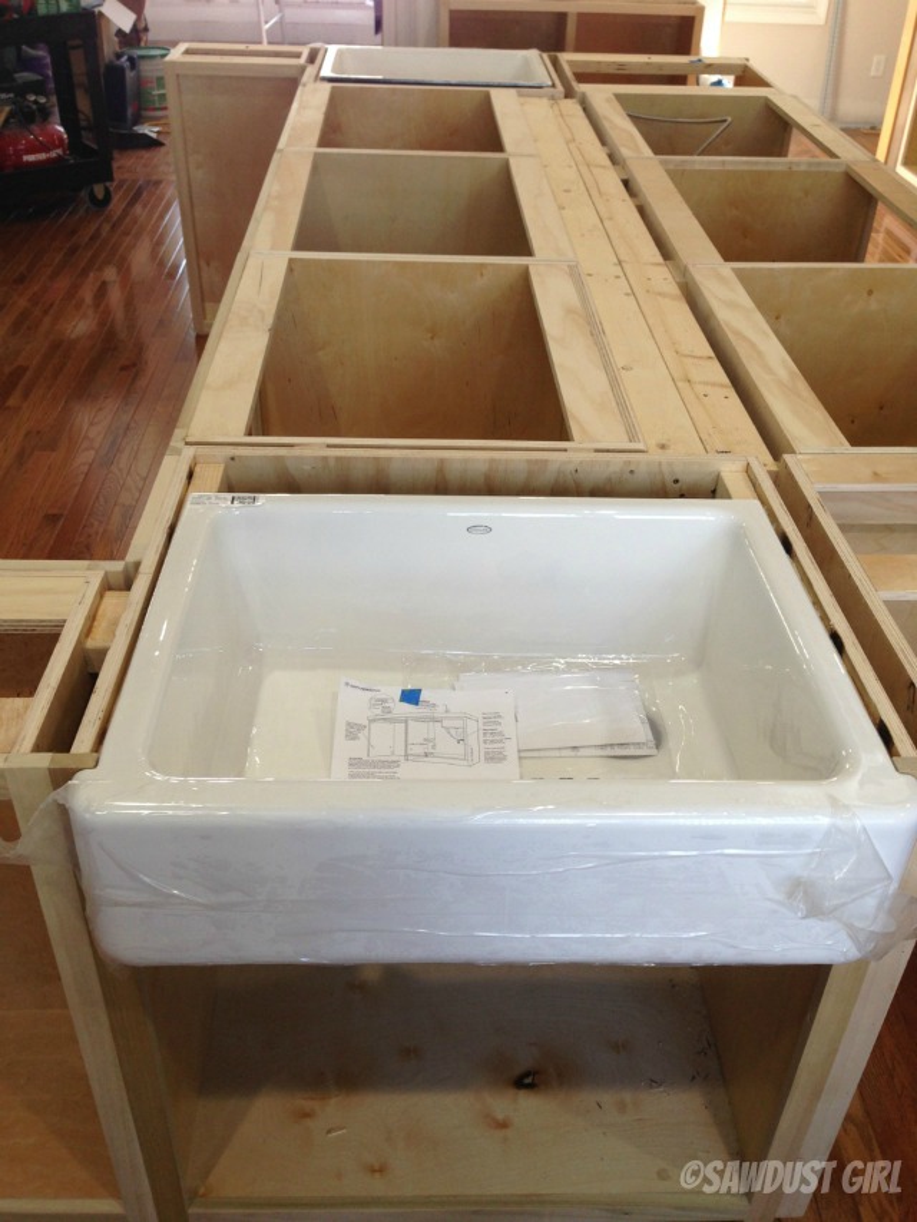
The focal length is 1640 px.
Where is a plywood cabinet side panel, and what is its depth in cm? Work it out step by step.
Position in the image: (222, 169)
Opposite edges: (199, 330), (237, 72)
Apparent size = √((237 - 199)² + (330 - 72)²) = 261 px
Physical size ≈ 70.5 cm
Distance from the camera = focal length × physical size / apparent size = 1640 × 70.5 / 261 = 443.0 cm
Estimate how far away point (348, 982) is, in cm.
279.2
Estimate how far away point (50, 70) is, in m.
5.65
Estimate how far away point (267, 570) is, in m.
2.50
